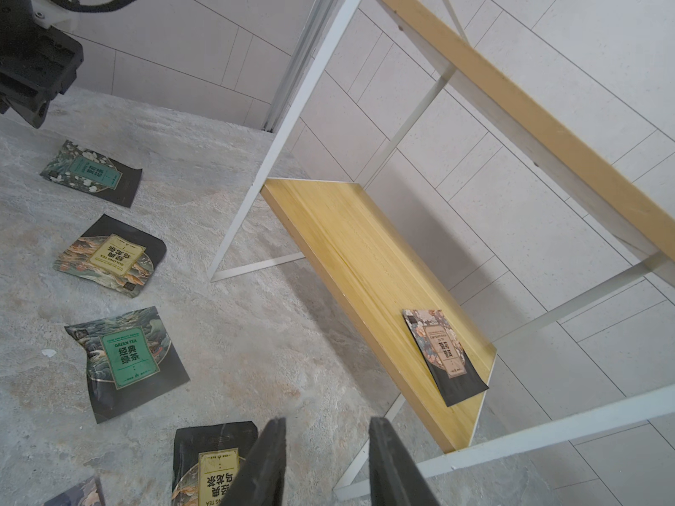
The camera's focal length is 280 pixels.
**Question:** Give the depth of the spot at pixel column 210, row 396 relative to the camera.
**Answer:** 0.284 metres.

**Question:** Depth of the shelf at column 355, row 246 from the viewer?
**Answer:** 0.318 metres.

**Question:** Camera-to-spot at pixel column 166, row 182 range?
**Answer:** 0.447 metres.

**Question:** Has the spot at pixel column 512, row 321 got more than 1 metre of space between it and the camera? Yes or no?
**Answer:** No.

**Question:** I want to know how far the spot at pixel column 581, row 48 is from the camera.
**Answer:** 0.477 metres.

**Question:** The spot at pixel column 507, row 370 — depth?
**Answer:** 0.587 metres.

